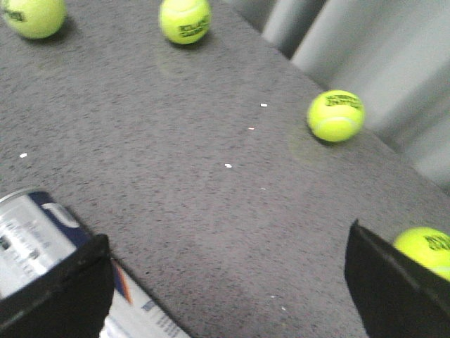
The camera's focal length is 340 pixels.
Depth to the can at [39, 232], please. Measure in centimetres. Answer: Close to 27.8cm.
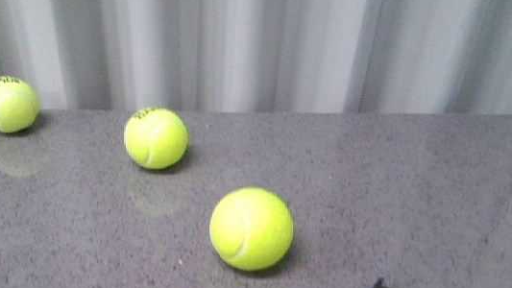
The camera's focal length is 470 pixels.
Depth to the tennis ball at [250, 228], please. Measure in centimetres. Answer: Close to 35.6cm.
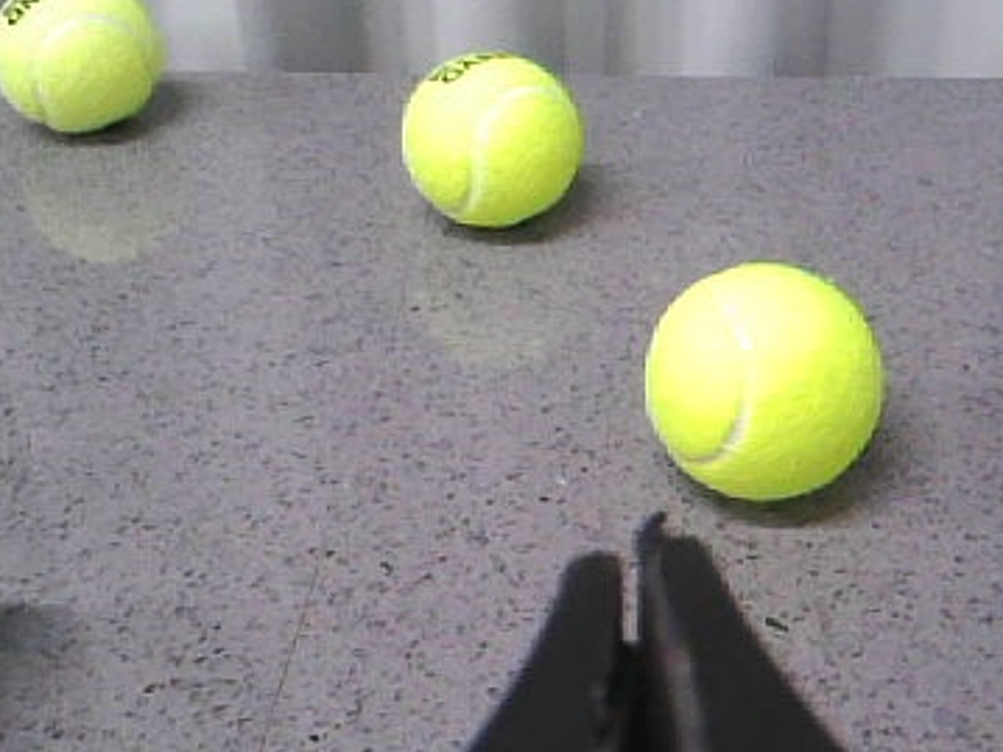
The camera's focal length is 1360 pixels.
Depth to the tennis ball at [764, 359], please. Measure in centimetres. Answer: Close to 36.3cm.
